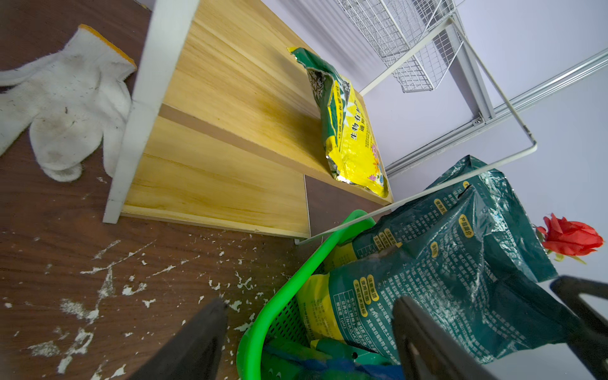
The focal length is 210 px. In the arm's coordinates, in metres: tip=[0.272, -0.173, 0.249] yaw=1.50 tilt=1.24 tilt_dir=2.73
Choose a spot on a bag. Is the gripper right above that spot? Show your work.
Bag: pixel (349, 141)
Spot straight below the gripper: (156, 335)
Error right in the picture ≈ 0.056 m
Error up in the picture ≈ 0.142 m
Picture right, in the arm's axes = (cos(yaw), sin(yaw)) = (cos(1.50), sin(1.50)) = (0.071, 0.997)
Picture up, in the arm's axes = (-sin(yaw), cos(yaw)) = (-0.997, 0.071)
Move = error right × picture right + error up × picture up = 0.056 × (0.071, 0.997) + 0.142 × (-0.997, 0.071) = (-0.138, 0.066) m
New position = tip + move = (0.272, -0.173) + (-0.138, 0.066) = (0.134, -0.107) m
Distance to move = √((-0.138)² + 0.066²) = 0.153 m
Lined up (within 0.02 m)? 0.153 ≥ 0.02, so no
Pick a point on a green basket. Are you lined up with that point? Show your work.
Green basket: pixel (269, 319)
Spot straight below the gripper: (156, 335)
Error right in the picture ≈ 0.077 m
Error up in the picture ≈ 0.012 m
Picture right, in the arm's axes = (cos(yaw), sin(yaw)) = (cos(1.50), sin(1.50)) = (0.071, 0.997)
Picture up, in the arm's axes = (-sin(yaw), cos(yaw)) = (-0.997, 0.071)
Move = error right × picture right + error up × picture up = 0.077 × (0.071, 0.997) + 0.012 × (-0.997, 0.071) = (-0.006, 0.078) m
New position = tip + move = (0.272, -0.173) + (-0.006, 0.078) = (0.266, -0.095) m
Distance to move = √((-0.006)² + 0.078²) = 0.078 m
Lined up (within 0.02 m)? 0.078 ≥ 0.02, so no
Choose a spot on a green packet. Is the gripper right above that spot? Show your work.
Green packet: pixel (412, 219)
Spot straight below the gripper: (156, 335)
Error right in the picture ≈ 0.224 m
Error up in the picture ≈ 0.130 m
Picture right, in the arm's axes = (cos(yaw), sin(yaw)) = (cos(1.50), sin(1.50)) = (0.071, 0.997)
Picture up, in the arm's axes = (-sin(yaw), cos(yaw)) = (-0.997, 0.071)
Move = error right × picture right + error up × picture up = 0.224 × (0.071, 0.997) + 0.130 × (-0.997, 0.071) = (-0.114, 0.233) m
New position = tip + move = (0.272, -0.173) + (-0.114, 0.233) = (0.158, 0.060) m
Distance to move = √((-0.114)² + 0.233²) = 0.259 m
Lined up (within 0.02 m)? 0.259 ≥ 0.02, so no
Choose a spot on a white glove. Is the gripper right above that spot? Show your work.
White glove: pixel (68, 97)
Spot straight below the gripper: (156, 335)
Error right in the picture ≈ -0.172 m
Error up in the picture ≈ 0.206 m
Picture right, in the arm's axes = (cos(yaw), sin(yaw)) = (cos(1.50), sin(1.50)) = (0.071, 0.997)
Picture up, in the arm's axes = (-sin(yaw), cos(yaw)) = (-0.997, 0.071)
Move = error right × picture right + error up × picture up = -0.172 × (0.071, 0.997) + 0.206 × (-0.997, 0.071) = (-0.218, -0.157) m
New position = tip + move = (0.272, -0.173) + (-0.218, -0.157) = (0.054, -0.330) m
Distance to move = √((-0.218)² + (-0.157)²) = 0.269 m
Lined up (within 0.02 m)? 0.269 ≥ 0.02, so no
